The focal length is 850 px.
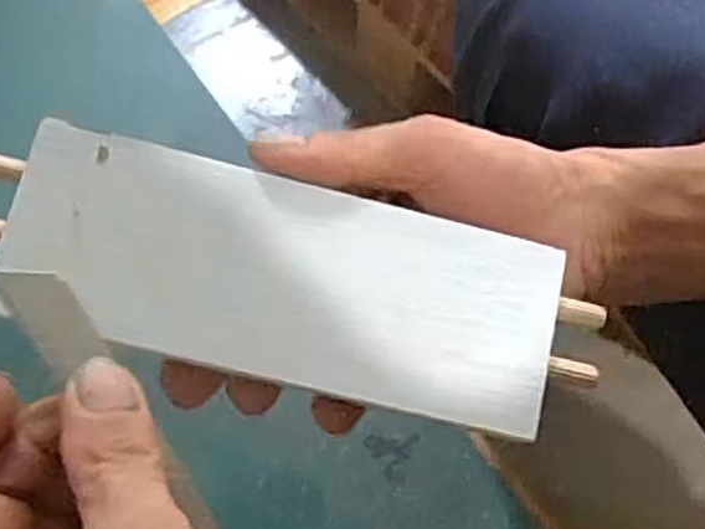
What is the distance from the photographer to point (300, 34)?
3.319 ft

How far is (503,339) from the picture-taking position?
0.275 metres

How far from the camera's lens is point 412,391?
268 mm

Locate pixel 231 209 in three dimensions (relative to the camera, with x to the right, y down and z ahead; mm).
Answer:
(-39, -18, 274)

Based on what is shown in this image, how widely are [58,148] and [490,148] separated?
140 millimetres

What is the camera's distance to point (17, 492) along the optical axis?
240 millimetres

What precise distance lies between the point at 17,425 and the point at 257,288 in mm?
79

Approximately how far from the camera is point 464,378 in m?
0.270

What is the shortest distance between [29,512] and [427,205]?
152 millimetres

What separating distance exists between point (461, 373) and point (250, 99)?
745mm

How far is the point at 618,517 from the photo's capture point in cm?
76.1

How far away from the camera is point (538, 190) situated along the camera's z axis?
286 mm

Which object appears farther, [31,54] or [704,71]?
[31,54]

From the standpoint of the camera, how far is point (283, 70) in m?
0.977

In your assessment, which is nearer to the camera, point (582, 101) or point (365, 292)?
point (365, 292)

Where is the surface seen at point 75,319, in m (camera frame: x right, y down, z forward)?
(-0.079, 0.016, 0.244)

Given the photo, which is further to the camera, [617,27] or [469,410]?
[617,27]

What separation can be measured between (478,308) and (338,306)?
46 mm

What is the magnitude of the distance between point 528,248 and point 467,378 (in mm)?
48

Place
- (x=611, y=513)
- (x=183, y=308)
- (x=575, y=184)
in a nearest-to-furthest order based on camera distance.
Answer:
(x=183, y=308)
(x=575, y=184)
(x=611, y=513)

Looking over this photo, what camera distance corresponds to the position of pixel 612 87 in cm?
38.2

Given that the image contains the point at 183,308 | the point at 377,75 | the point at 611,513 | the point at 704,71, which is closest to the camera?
the point at 183,308

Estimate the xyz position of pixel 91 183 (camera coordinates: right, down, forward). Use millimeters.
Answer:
(-82, -26, 270)
